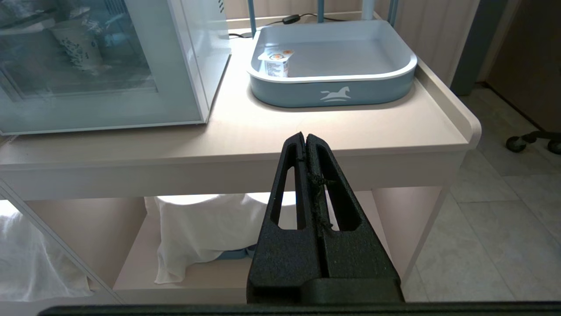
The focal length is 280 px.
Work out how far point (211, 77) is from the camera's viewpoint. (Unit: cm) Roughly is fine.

approx. 56 centimeters

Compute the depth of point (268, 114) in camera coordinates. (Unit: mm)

approx. 539 millimeters

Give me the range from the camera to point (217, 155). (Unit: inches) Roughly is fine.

approx. 18 inches

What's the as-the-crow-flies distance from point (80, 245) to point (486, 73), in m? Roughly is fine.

approx. 2.78 meters

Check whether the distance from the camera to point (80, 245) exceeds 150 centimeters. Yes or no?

no

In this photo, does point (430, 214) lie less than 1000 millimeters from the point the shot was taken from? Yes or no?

yes

